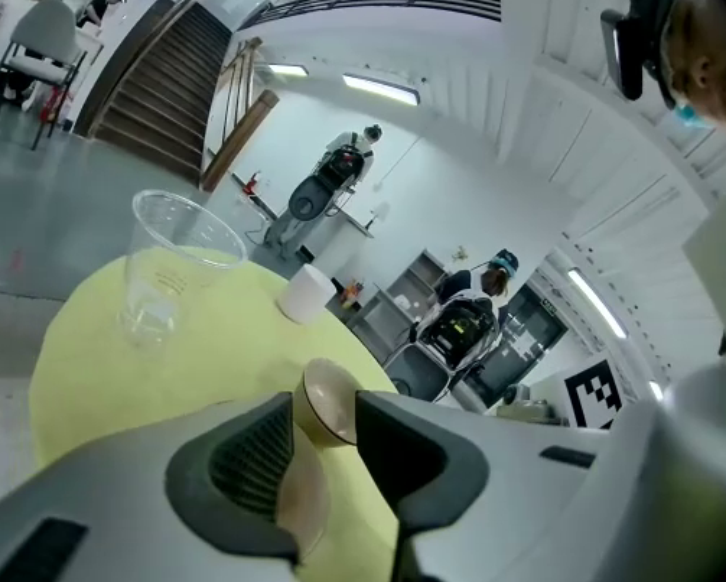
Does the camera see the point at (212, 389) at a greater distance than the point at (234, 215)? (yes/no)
no
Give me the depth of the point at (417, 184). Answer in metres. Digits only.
2.32
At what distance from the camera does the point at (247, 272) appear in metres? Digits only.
0.39
